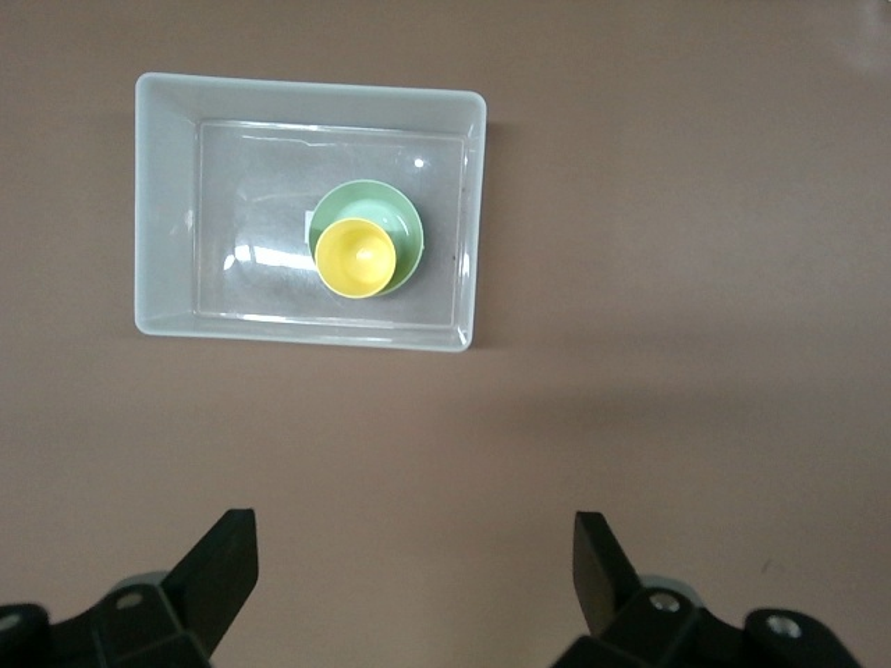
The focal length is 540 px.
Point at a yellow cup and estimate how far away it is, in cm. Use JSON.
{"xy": [354, 249], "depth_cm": 50.9}
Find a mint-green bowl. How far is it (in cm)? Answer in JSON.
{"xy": [372, 201], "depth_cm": 58.1}
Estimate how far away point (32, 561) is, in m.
0.619
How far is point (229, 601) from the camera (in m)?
0.133
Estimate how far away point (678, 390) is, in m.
0.614
